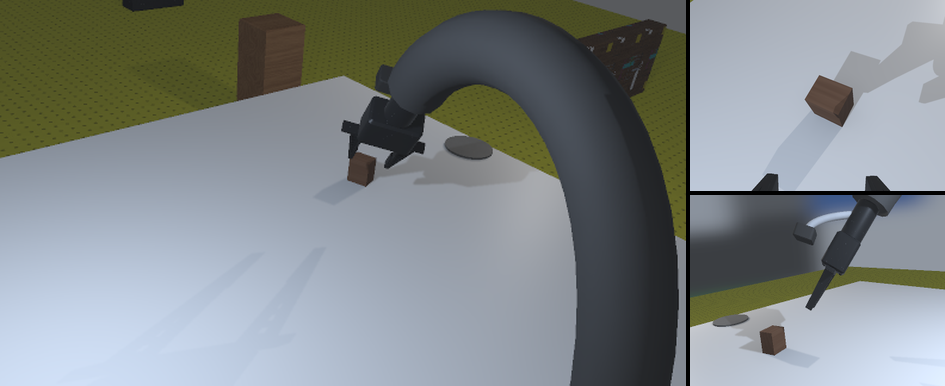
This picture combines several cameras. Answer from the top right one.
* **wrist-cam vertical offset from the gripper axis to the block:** 4 centimeters up
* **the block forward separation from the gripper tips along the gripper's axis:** 7 centimeters
